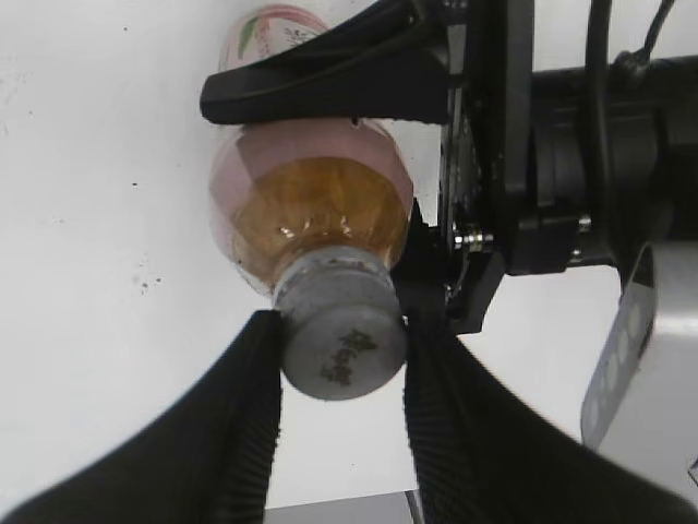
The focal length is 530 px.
Input: The white-grey cap — depth? No need to be exact. Reply in plain English.
Output: That's 11 cm.
Input: How far to go forward till I'm level with the bottle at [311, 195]? No need to be exact. Reply in plain English.
Output: The bottle: 3 cm.
Input: how much sideways and how much vertical for the gripper to target the bottle
No need to be exact. Reply in plain English.
Output: Move the gripper 1 cm to the left and 3 cm up.
